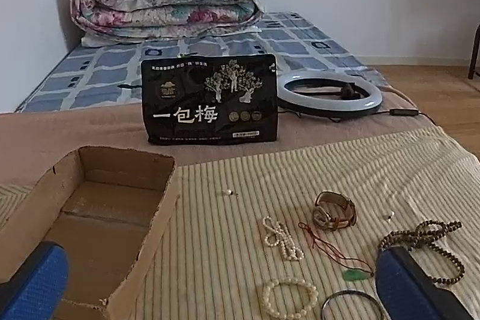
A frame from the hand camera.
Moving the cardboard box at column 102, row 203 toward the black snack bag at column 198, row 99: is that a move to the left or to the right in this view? right
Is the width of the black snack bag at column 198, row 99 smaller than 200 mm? Yes.
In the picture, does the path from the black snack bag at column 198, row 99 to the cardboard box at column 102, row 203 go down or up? down
